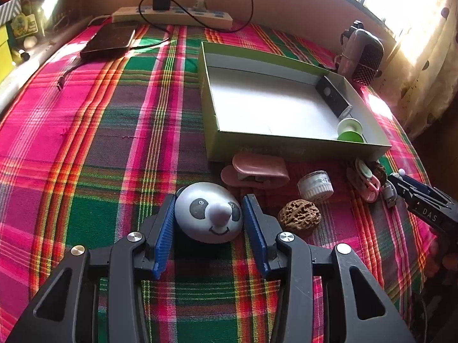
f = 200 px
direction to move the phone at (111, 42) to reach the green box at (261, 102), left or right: right
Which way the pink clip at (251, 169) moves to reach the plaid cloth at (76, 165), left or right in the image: left.
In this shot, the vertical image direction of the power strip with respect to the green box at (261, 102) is up.
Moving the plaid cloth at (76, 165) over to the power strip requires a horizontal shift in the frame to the right.
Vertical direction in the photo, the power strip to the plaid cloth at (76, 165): down.
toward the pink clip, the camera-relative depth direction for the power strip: closer
